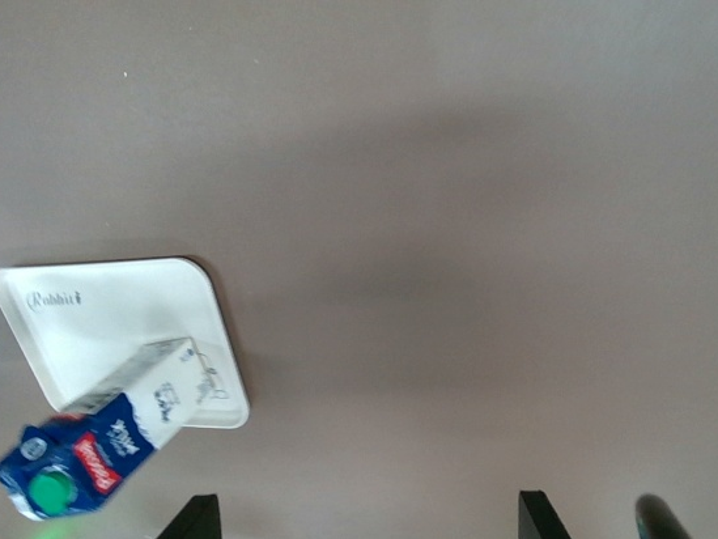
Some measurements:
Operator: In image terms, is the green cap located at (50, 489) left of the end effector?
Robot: Yes
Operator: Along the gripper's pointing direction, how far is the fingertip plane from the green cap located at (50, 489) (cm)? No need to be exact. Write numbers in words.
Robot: Twenty-five centimetres
